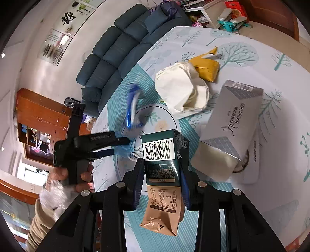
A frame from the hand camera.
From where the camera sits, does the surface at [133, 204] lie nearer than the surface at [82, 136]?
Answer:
yep
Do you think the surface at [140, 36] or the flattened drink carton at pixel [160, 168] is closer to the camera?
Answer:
the flattened drink carton at pixel [160, 168]
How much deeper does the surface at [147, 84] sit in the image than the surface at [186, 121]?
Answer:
approximately 4.6 inches
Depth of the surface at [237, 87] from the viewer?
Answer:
approximately 5.1 inches
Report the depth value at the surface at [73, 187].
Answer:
approximately 5.9 inches
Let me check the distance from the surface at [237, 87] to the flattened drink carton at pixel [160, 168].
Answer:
approximately 5.7 inches
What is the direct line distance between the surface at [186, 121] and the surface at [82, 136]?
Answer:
approximately 7.1 inches
